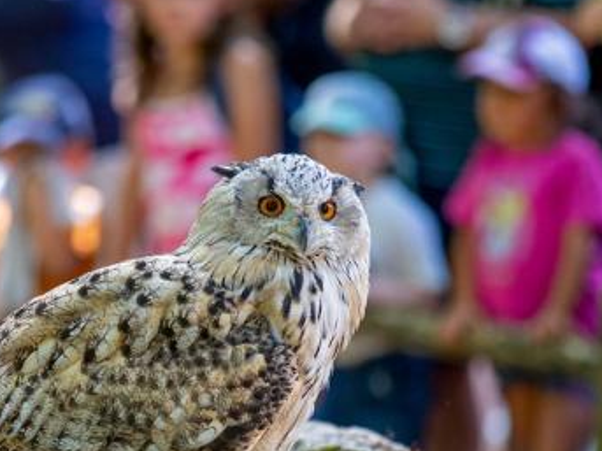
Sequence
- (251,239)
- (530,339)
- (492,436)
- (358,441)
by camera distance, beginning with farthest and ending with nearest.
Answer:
(492,436) → (530,339) → (358,441) → (251,239)

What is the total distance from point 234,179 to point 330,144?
20.5 feet

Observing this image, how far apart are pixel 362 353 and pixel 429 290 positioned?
34cm

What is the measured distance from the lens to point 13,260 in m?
17.9

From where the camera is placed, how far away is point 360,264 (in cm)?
1048

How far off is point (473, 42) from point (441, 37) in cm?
18

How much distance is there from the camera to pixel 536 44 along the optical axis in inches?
657

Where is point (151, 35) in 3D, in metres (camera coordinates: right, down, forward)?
(-0.58, -0.73, 17.70)

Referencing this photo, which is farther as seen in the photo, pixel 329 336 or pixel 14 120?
pixel 14 120

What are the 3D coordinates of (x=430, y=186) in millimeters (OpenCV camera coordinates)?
(499, -148, 17652)

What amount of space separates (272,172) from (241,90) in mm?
7098

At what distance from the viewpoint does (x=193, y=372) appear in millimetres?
9916

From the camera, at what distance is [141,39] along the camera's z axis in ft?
58.4

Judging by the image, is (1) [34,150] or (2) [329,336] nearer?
(2) [329,336]

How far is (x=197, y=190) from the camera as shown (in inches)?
686

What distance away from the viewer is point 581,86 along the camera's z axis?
16742 millimetres

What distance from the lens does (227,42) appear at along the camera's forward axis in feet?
57.3

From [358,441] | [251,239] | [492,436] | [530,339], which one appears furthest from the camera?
[492,436]

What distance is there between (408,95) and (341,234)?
7508 millimetres

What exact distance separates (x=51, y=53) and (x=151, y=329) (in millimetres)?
9462

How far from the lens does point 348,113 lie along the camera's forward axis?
16653 millimetres

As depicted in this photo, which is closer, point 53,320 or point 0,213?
point 53,320

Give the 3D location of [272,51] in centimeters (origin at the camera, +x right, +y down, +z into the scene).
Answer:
(-11, -68, 1787)
